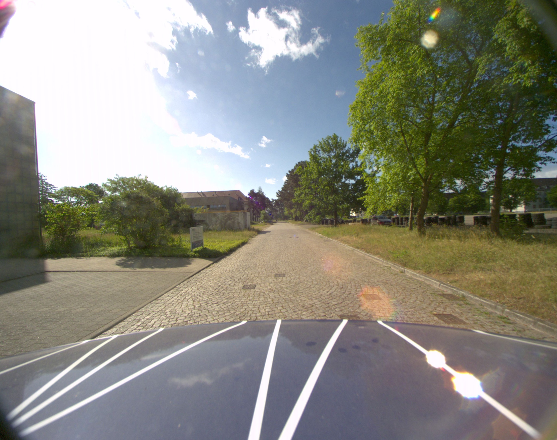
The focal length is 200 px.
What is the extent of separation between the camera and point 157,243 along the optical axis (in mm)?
10740

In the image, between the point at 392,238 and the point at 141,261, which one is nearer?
the point at 141,261

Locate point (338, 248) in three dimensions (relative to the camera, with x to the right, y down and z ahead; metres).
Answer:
(3.29, 1.45, 10.93)

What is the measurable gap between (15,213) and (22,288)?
1331 cm

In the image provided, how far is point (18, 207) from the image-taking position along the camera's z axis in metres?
13.0

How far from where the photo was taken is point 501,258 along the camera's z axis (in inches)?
210

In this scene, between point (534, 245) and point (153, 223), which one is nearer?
point (534, 245)

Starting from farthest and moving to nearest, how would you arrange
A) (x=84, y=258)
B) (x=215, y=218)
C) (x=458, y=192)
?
1. (x=215, y=218)
2. (x=458, y=192)
3. (x=84, y=258)

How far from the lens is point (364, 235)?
42.3 feet

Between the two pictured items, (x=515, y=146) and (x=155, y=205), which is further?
(x=155, y=205)

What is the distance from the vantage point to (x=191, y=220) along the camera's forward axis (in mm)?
23271

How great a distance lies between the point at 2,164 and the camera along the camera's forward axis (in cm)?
1229

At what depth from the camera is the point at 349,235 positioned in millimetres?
13325

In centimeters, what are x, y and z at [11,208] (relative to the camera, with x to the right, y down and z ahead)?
(-1730, -89, 1263)

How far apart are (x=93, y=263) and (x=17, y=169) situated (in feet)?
41.0

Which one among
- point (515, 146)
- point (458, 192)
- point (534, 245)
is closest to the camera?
point (534, 245)

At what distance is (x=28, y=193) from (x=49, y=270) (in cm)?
1212

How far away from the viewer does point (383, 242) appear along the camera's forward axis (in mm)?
9227

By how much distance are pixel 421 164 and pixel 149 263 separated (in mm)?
14291

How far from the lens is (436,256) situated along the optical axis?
21.0 feet

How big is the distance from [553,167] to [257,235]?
18.3 metres

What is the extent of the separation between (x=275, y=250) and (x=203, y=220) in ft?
50.5

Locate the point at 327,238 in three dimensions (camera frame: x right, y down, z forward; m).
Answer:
(3.60, 1.19, 14.60)
